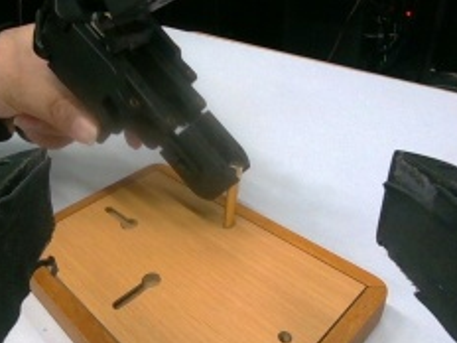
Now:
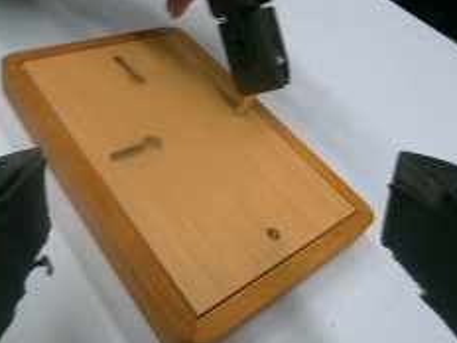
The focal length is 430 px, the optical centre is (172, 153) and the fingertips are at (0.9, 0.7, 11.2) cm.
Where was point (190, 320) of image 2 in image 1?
out of view
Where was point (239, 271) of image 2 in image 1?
out of view
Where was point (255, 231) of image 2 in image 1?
[265, 340]
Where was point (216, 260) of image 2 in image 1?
out of view
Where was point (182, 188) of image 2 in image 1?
[185, 316]
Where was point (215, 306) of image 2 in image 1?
out of view
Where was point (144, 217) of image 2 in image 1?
out of view
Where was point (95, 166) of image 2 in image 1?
[100, 319]
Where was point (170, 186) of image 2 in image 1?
[173, 317]
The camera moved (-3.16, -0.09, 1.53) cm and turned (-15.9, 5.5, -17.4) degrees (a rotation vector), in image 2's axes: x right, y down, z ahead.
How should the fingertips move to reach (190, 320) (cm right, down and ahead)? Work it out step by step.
Match in image 1: out of view, so can't triangulate
Estimated depth ≈ 15.0 cm
Right of the camera = (x - centre x) * depth / focal length = (190 - 172) * 15.0 / 430 = 0.6 cm
Down from the camera = (y - centre y) * depth / focal length = (320 - 153) * 15.0 / 430 = 5.8 cm
From the fingertips = (right, down, depth) - fingertips = (0.6, 5.8, 15.0) - (0.9, 0.7, 11.2) = (-0.3, 5.1, 3.8) cm
Is that point where the fingertips would close? no
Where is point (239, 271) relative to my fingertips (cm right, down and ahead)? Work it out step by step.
Match in image 1: out of view, so can't triangulate
Estimated depth ≈ 16.8 cm
Right of the camera = (x - centre x) * depth / focal length = (239 - 172) * 16.8 / 430 = 2.6 cm
Down from the camera = (y - centre y) * depth / focal length = (271 - 153) * 16.8 / 430 = 4.6 cm
From the fingertips = (right, down, depth) - fingertips = (2.6, 4.6, 16.8) - (0.9, 0.7, 11.2) = (1.7, 3.9, 5.6) cm
Is that point where the fingertips would close? no
